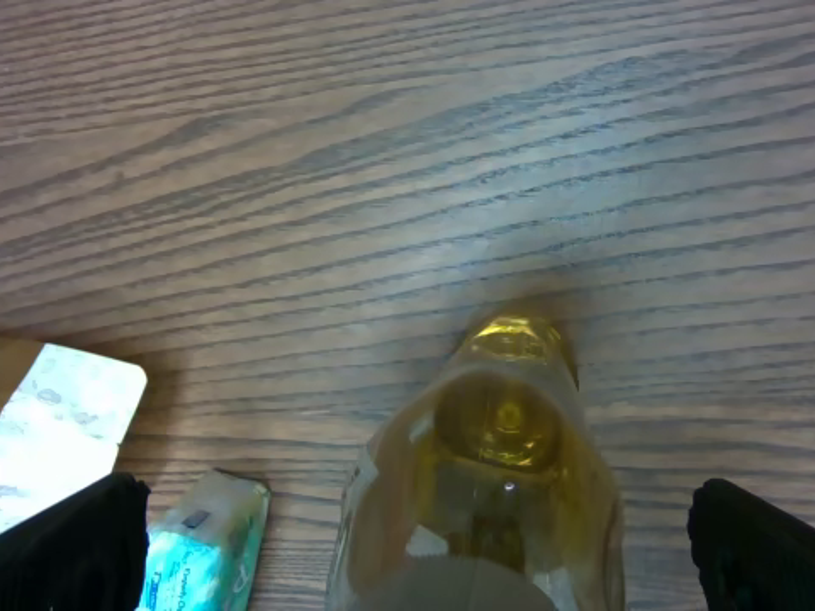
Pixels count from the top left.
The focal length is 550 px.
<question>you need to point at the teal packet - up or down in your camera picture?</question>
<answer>down</answer>
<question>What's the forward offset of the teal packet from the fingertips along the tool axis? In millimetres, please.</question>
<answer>58</answer>
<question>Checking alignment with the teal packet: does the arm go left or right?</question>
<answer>left</answer>
